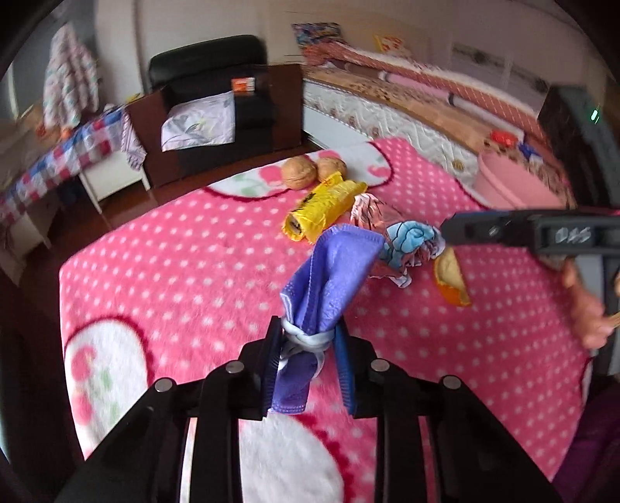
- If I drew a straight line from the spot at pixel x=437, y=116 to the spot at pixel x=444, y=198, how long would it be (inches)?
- I get 20.4 in.
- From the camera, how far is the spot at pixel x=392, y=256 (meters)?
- Roughly 0.162 m from the viewpoint.
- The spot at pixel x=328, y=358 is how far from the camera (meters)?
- I'd say 0.142 m.
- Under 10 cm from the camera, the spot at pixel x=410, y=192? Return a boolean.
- False
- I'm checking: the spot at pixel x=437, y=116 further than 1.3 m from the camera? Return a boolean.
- False
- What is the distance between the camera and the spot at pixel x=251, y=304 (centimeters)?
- It's about 16.5 cm away.
